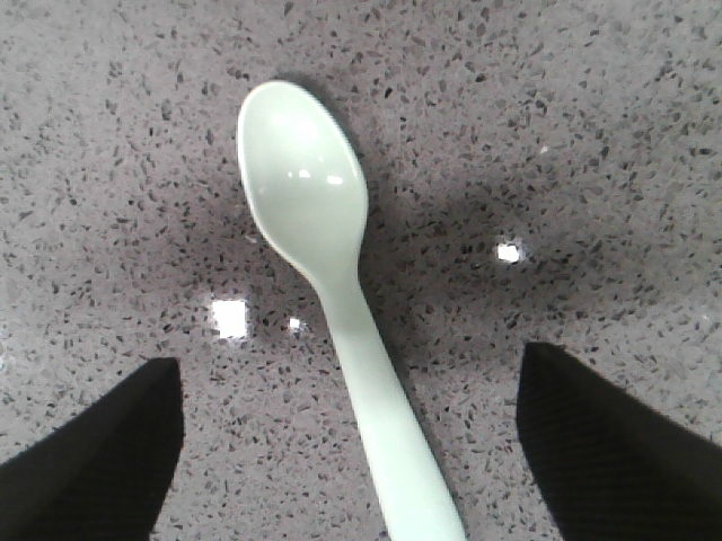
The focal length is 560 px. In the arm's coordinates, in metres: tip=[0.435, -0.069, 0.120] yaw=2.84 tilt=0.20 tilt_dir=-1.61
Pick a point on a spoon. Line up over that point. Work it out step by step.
Spoon: at (305, 183)
Spot straight below the gripper: (353, 317)
Offset right in the picture ≈ -0.015 m
Offset up in the picture ≈ 0.040 m
Picture right, in the arm's axes = (cos(yaw), sin(yaw)) = (cos(2.84), sin(2.84)) = (-0.955, 0.297)
Picture up, in the arm's axes = (-sin(yaw), cos(yaw)) = (-0.297, -0.955)
Move = offset right × picture right + offset up × picture up = -0.015 × (-0.955, 0.297) + 0.040 × (-0.297, -0.955) = (0.002, -0.043) m
Goal = tip + move = (0.435, -0.069) + (0.002, -0.043) = (0.437, -0.112) m
Length of the move = √(0.002² + (-0.043)²) = 0.043 m
Lined up before the move (within 0.02 m)? 0.043 ≥ 0.02, so no
